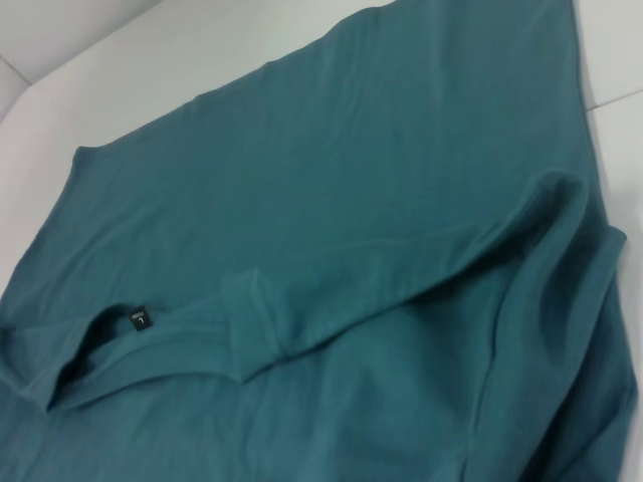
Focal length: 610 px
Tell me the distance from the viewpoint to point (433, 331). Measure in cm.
27.8 cm
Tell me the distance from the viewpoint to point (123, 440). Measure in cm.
35.5 cm
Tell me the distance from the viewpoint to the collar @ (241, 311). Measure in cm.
36.7 cm
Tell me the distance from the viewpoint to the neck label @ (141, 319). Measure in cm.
42.6 cm
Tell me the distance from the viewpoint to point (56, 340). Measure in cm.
48.0 cm
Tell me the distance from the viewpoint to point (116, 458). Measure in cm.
34.9 cm
